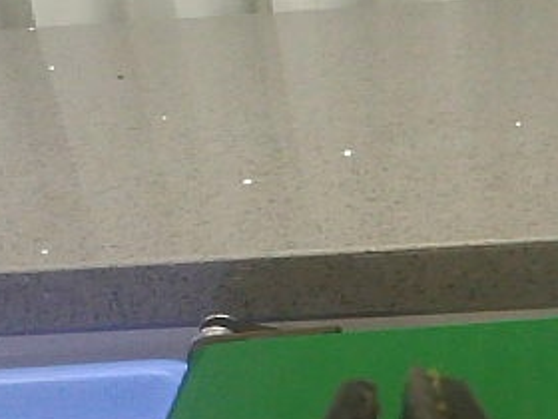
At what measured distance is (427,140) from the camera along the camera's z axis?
27.01 inches

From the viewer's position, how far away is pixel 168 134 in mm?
771

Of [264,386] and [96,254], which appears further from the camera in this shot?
[96,254]

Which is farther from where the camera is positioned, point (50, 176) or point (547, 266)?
point (50, 176)

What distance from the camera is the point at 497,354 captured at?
1.512 ft

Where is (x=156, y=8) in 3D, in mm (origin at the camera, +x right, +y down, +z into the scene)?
(-142, -236, 1190)

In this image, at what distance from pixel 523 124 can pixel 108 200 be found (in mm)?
293

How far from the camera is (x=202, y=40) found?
3.531 ft

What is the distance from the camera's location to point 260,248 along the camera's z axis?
55.4cm

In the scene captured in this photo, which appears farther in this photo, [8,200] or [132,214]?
[8,200]

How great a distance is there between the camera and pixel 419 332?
1.614 ft

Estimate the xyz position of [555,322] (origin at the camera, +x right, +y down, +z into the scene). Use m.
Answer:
(0.138, 0.057, 0.478)

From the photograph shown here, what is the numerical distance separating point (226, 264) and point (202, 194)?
0.104m

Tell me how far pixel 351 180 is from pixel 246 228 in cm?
8.7

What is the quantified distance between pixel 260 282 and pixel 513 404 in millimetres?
177

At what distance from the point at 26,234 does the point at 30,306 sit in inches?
2.25

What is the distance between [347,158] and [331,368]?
9.01 inches

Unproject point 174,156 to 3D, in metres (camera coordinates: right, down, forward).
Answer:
(-0.075, -0.038, 0.723)

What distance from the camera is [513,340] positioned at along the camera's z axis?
469 mm

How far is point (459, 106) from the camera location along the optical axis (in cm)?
75.0

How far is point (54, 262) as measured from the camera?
1.882 feet

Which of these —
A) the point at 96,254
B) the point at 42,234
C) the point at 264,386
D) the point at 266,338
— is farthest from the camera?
the point at 42,234

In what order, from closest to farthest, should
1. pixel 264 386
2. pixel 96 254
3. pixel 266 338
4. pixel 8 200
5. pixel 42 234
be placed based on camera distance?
pixel 264 386 < pixel 266 338 < pixel 96 254 < pixel 42 234 < pixel 8 200
